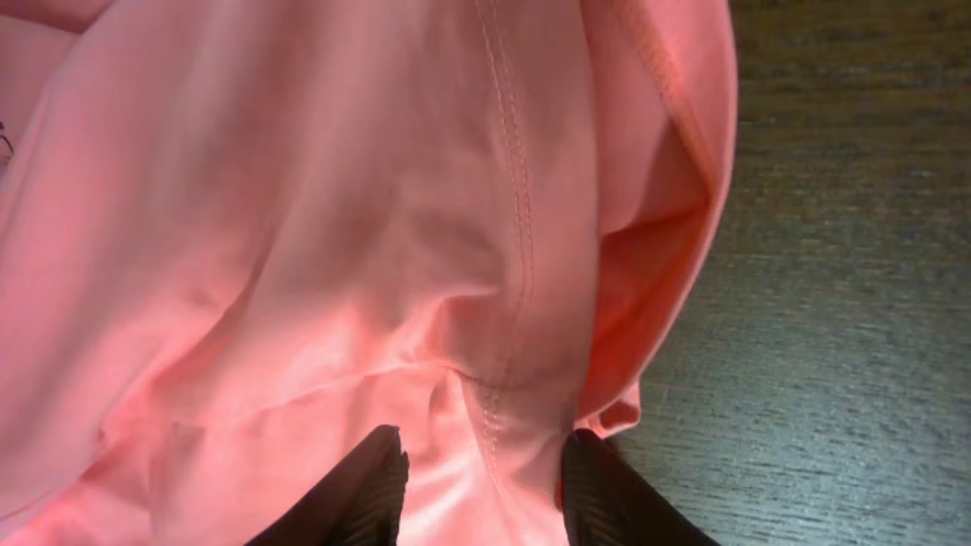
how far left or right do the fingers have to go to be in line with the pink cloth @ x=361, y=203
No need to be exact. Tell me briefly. Best guess: 3 cm to the left.
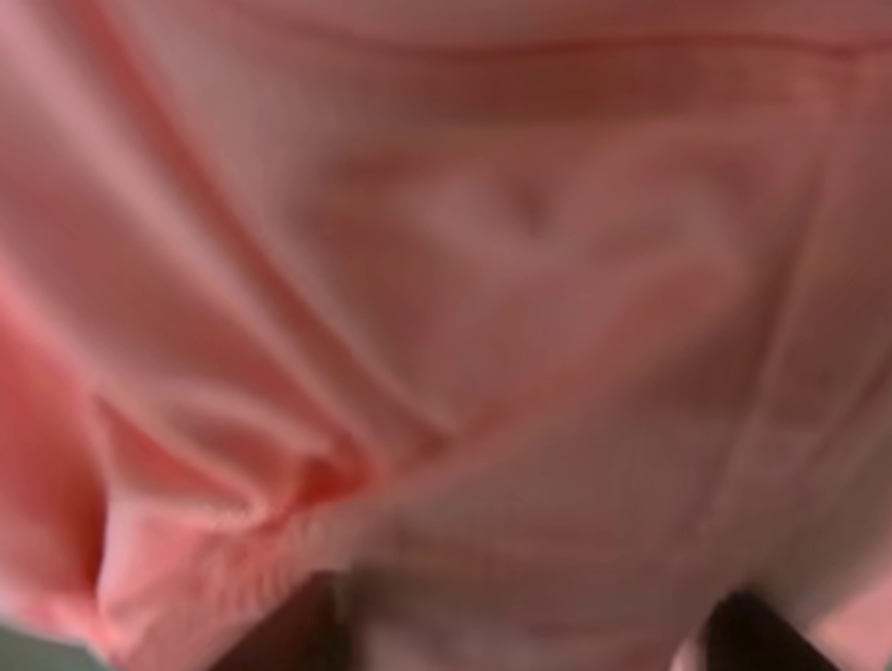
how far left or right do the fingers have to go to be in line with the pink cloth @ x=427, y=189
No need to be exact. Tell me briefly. Best guess: 1 cm to the left.
